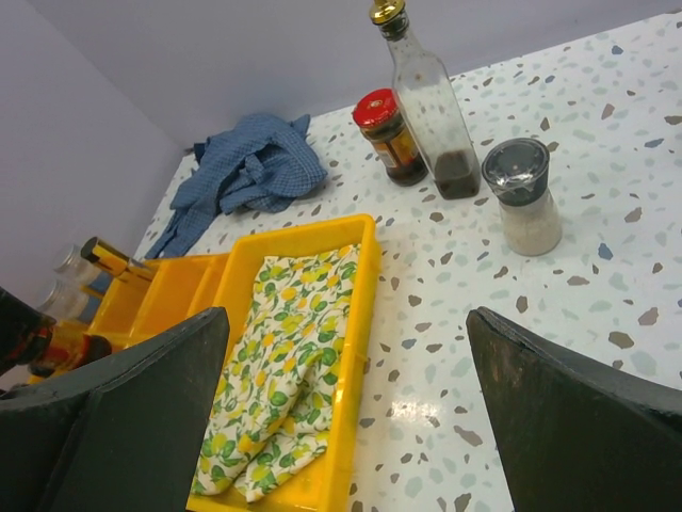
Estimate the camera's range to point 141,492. 9.0 centimeters
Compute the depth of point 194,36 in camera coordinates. 79.8 centimeters
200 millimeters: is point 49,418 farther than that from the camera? no
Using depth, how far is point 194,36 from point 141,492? 89.4 centimeters
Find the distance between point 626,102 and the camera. 53.0 centimeters
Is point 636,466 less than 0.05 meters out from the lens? no
